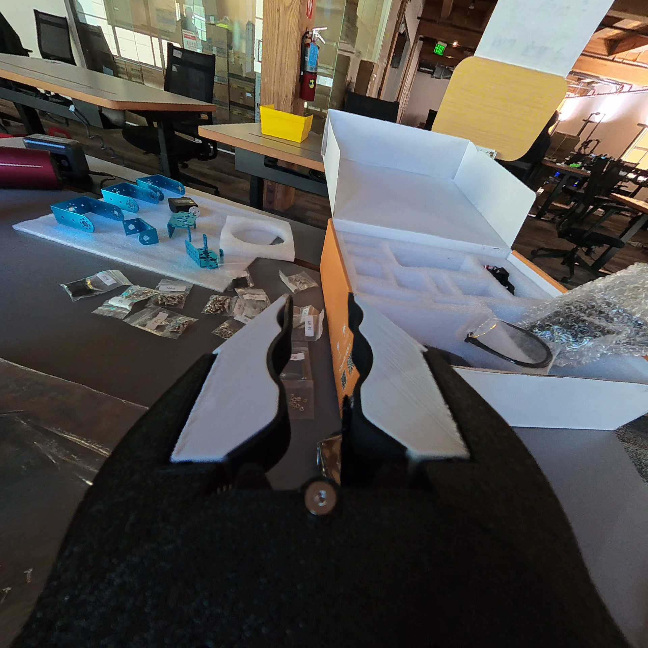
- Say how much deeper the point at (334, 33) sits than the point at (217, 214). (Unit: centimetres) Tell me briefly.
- The point at (334, 33) is farther by 242.9 centimeters.
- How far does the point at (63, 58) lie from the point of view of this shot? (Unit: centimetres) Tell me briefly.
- The depth is 345.2 centimeters.
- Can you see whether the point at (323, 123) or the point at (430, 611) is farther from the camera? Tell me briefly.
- The farther one is the point at (323, 123).
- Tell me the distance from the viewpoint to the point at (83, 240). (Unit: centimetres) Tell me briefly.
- Somewhere near 38.6 centimeters.
